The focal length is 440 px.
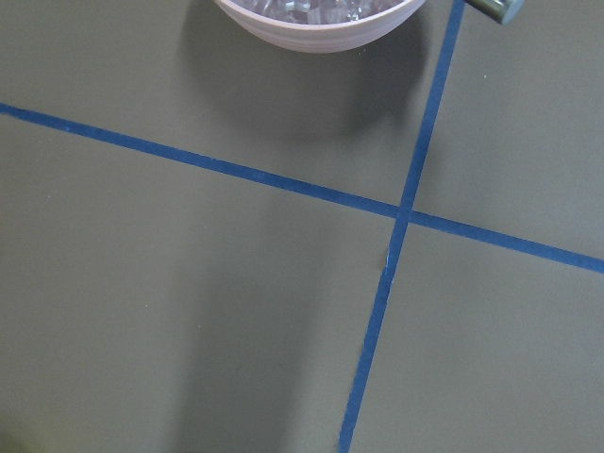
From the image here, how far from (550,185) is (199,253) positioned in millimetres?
286

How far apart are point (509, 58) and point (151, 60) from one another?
0.297 meters

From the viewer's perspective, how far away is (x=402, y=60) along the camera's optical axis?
35.8 cm

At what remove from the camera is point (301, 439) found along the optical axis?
1.112 feet

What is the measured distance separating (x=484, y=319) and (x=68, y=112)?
38.3cm

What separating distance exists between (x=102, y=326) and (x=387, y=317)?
9.07 inches

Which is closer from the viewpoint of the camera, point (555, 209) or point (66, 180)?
point (555, 209)

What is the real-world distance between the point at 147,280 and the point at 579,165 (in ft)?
1.176

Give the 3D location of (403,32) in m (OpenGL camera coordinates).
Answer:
(0.084, 0.159, -0.360)

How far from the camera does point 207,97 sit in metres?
0.365

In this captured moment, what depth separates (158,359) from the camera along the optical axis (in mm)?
350

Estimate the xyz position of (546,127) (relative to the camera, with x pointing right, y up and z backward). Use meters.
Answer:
(0.196, 0.078, -0.348)

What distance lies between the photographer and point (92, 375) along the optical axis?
35.2 centimetres

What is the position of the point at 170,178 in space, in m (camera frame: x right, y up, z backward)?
(-0.109, 0.038, -0.362)

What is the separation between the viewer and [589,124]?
34.6cm

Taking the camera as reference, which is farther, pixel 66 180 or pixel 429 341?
pixel 66 180

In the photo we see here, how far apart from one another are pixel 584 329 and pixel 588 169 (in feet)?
0.411

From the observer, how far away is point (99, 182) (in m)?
0.365

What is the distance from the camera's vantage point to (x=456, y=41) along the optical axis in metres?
0.357

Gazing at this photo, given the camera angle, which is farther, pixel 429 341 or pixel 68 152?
pixel 68 152

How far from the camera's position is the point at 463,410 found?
33.4 centimetres
